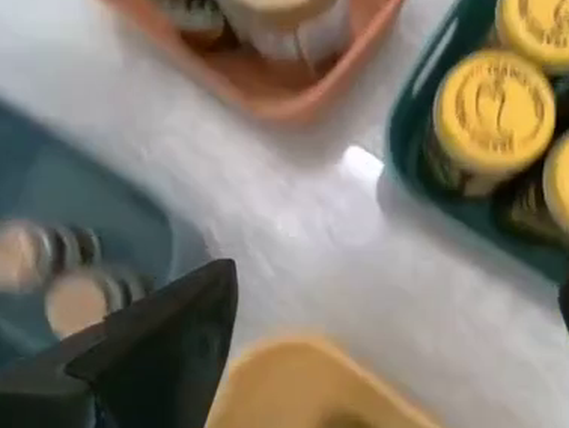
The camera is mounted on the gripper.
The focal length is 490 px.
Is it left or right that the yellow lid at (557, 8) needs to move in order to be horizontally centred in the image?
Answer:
left
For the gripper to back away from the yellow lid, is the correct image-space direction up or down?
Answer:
down
